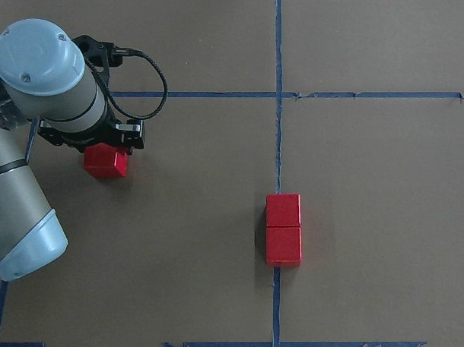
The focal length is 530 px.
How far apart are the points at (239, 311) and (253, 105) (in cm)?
33.5
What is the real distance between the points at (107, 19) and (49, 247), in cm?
52.4
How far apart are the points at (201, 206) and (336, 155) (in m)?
0.230
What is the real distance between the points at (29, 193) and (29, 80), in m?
0.118
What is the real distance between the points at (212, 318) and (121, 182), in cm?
25.8
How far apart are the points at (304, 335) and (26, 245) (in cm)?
40.0
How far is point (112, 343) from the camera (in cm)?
75.8
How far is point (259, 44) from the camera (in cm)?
93.4
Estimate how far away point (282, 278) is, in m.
0.789
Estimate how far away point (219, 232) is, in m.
0.814
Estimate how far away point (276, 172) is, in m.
0.849
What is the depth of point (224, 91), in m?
0.898
